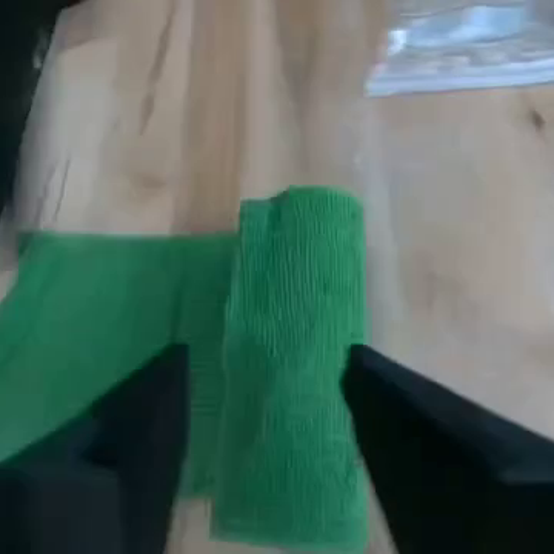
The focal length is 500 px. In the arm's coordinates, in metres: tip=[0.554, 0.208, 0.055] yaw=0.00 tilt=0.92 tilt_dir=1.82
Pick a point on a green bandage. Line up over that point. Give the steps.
Green bandage: at (285, 354)
Going straight down, the gripper lands at: (311, 420)
Gap right in the image ≈ -0.007 m
Gap up in the image ≈ 0.022 m
Image right, in the arm's axes = (cos(yaw), sin(yaw)) = (cos(0.00), sin(0.00)) = (1.000, 0.000)
Image up, in the arm's axes = (-sin(yaw), cos(yaw)) = (0.000, 1.000)
Move = gap right × image right + gap up × image up = -0.007 × (1.000, 0.000) + 0.022 × (0.000, 1.000) = (-0.007, 0.022) m
Target = tip + move = (0.554, 0.208) + (-0.007, 0.022) = (0.547, 0.230) m
Length of the move = √((-0.007)² + 0.022²) = 0.023 m
Already lined up (within 0.02 m)? 0.023 ≥ 0.02, so no
